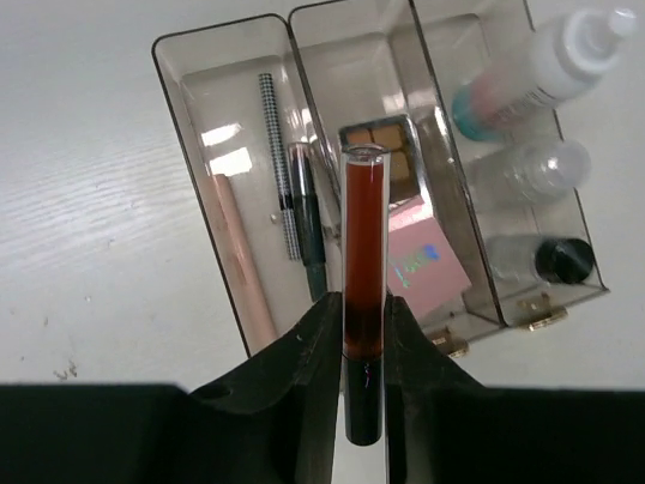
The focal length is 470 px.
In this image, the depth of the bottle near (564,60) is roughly 231 millimetres.
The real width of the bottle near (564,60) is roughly 37 millimetres.
